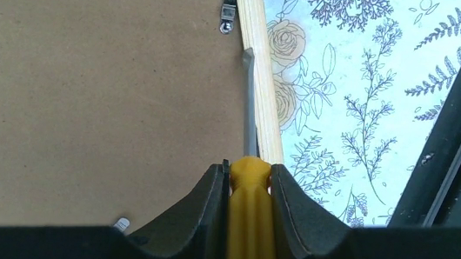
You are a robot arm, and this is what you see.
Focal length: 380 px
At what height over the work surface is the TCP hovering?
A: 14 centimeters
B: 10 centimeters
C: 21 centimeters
B: 10 centimeters
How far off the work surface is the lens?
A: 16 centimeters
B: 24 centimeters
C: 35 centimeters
B: 24 centimeters
